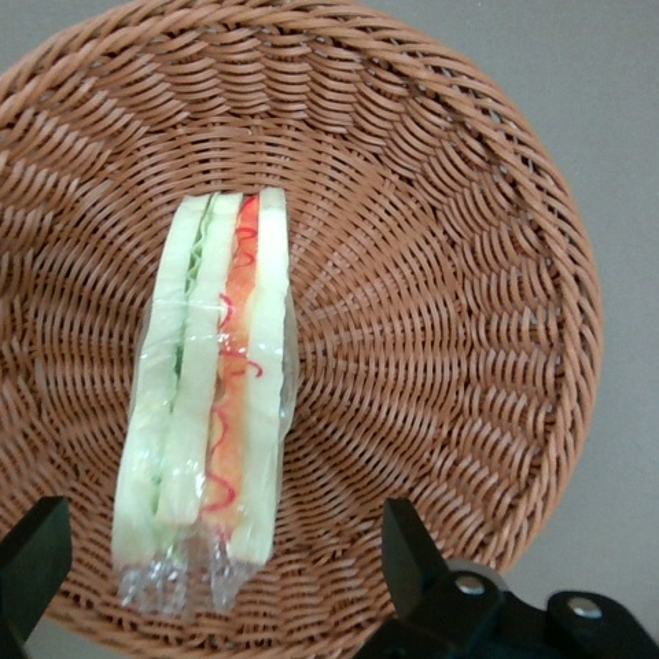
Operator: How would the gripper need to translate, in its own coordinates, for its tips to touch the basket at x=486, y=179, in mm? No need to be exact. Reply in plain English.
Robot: Roughly 103 mm to the right, 107 mm up and 75 mm forward.
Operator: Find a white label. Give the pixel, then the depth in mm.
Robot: I'd need a view that shows the white label, and this one doesn't.
